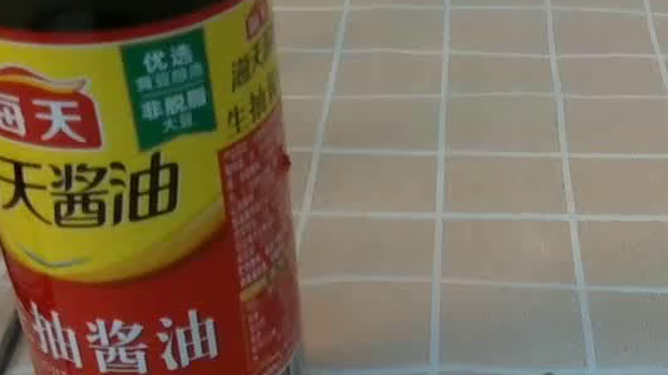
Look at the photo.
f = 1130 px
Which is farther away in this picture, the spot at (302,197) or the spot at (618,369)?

The spot at (302,197) sits farther back.

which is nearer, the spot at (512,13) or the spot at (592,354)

It looks like the spot at (592,354) is nearer.

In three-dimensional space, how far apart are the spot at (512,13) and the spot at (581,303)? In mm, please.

Roughly 219 mm in a straight line.

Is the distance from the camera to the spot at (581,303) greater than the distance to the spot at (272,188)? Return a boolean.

True

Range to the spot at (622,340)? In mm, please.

That's 356 mm.

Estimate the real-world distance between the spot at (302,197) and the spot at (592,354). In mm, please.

Approximately 133 mm.

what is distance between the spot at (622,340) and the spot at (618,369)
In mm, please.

About 14 mm.

